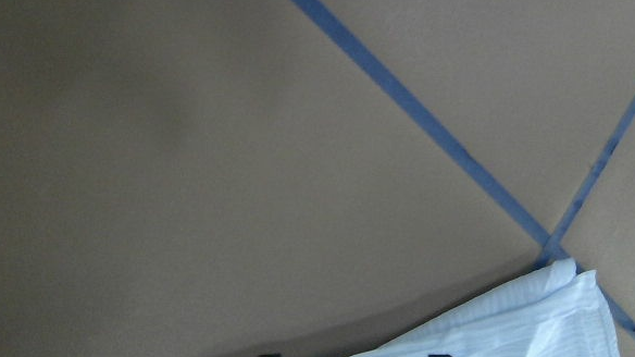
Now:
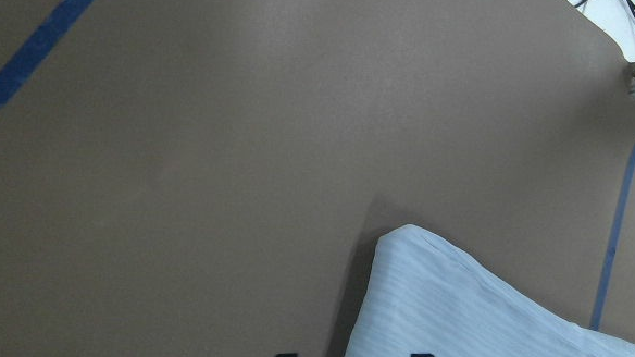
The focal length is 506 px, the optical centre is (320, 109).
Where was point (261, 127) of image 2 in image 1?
out of view
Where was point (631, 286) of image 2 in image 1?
out of view
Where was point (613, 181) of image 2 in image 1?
out of view
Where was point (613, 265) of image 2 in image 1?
out of view
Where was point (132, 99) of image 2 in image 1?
out of view
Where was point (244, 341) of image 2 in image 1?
out of view
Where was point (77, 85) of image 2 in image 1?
out of view
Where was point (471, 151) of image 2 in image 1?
out of view
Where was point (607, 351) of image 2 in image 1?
out of view
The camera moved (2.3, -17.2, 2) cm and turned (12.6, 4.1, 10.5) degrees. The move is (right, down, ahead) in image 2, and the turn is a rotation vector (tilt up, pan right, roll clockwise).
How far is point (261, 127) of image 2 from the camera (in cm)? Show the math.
In image 1: out of view, so can't triangulate
Estimated depth ~ 26.7 cm
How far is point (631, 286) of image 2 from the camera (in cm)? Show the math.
In image 1: out of view, so can't triangulate
Estimated depth ~ 39.1 cm
